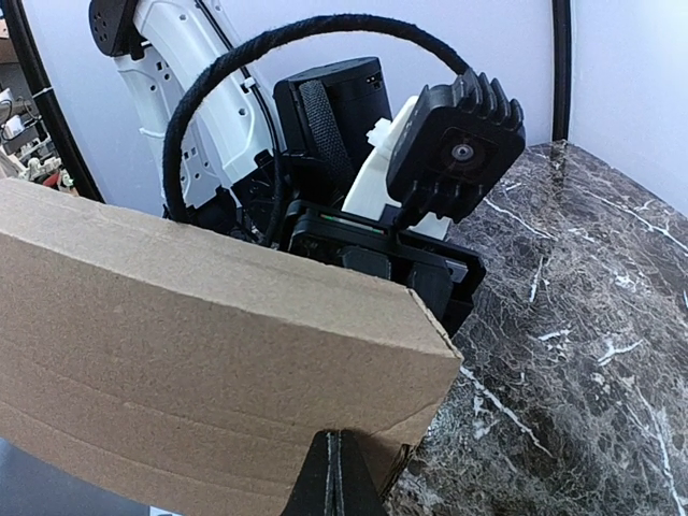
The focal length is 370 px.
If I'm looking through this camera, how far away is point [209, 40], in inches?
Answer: 9.2in
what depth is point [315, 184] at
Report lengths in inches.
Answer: 9.2in
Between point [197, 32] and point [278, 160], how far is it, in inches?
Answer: 4.8in
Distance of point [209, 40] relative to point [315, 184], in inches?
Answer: 5.6in
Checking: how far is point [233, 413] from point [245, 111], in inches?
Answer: 8.8in
